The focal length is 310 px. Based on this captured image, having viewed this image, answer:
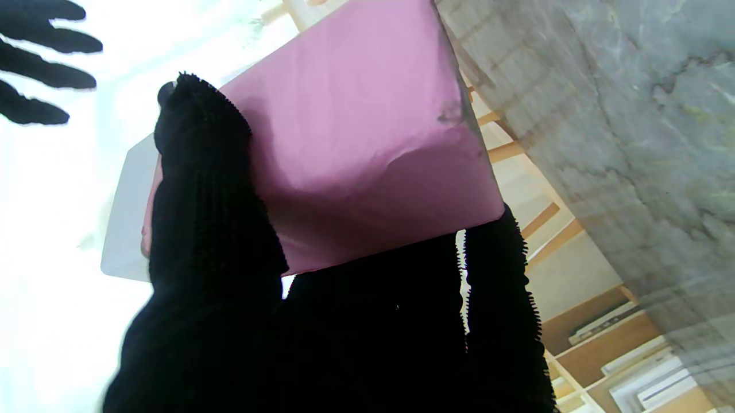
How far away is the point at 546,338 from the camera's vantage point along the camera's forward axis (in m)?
0.333

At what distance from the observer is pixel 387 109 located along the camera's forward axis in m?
0.067

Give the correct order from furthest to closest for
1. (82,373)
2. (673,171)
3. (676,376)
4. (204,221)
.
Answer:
(82,373) → (676,376) → (673,171) → (204,221)

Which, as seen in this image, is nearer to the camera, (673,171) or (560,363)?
(673,171)

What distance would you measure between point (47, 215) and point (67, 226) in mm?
54

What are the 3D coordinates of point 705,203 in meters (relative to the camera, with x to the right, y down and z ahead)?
(0.184, -0.004, 0.163)

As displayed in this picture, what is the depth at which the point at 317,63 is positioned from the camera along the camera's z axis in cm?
8.0

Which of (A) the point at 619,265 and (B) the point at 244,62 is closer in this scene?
(A) the point at 619,265

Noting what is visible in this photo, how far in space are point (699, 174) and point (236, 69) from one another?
1.937 ft

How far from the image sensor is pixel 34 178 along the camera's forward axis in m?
0.531

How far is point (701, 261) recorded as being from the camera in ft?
0.634

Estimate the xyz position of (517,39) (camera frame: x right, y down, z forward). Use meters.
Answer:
(0.128, -0.139, 0.252)

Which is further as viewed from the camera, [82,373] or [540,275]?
[82,373]

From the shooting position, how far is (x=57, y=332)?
1.428ft

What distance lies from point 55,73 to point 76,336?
1.222ft

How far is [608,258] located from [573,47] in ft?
0.846

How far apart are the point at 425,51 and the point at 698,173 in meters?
0.182

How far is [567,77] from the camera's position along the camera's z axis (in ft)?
0.713

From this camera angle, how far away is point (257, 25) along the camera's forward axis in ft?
1.876

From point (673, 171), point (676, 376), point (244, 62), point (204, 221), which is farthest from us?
point (244, 62)

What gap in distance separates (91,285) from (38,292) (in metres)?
0.099

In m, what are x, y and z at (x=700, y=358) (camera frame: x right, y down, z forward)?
(0.298, 0.129, 0.266)

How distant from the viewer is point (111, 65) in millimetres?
594
